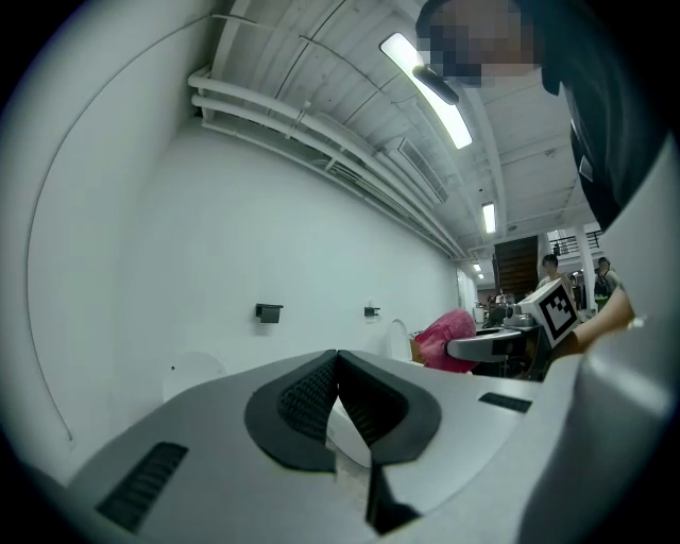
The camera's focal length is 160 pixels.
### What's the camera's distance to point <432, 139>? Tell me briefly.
Looking through the camera, point <432, 139> is about 133.7 cm away.

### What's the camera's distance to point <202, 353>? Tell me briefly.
Looking through the camera, point <202, 353> is about 62.5 cm away.

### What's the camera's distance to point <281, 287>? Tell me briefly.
Looking through the camera, point <281, 287> is about 122.2 cm away.

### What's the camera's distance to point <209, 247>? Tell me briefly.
Looking through the camera, point <209, 247> is about 94.5 cm away.

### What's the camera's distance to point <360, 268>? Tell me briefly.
Looking through the camera, point <360, 268> is about 177.9 cm away.

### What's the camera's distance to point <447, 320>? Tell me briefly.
Looking through the camera, point <447, 320> is about 21.4 cm away.

